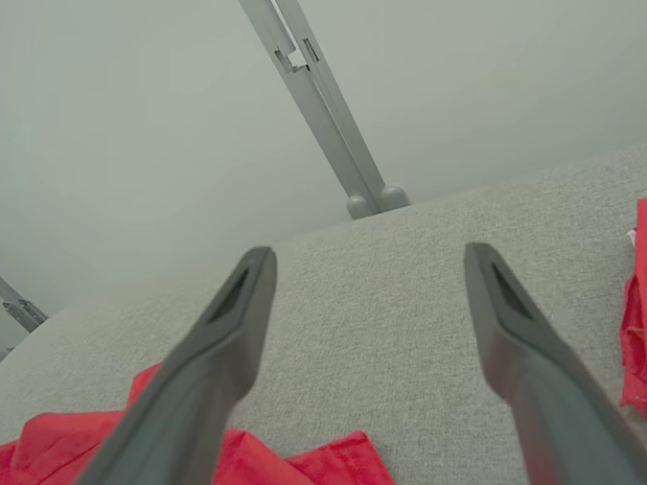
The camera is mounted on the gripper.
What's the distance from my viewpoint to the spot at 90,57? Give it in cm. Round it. Approximately 78 centimetres
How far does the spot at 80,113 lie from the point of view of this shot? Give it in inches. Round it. Approximately 34 inches
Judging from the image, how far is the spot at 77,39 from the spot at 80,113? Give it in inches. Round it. Approximately 5 inches
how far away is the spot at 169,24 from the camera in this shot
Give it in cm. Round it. Approximately 71 centimetres
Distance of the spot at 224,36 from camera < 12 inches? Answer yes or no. No
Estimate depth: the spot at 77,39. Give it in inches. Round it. Approximately 30 inches
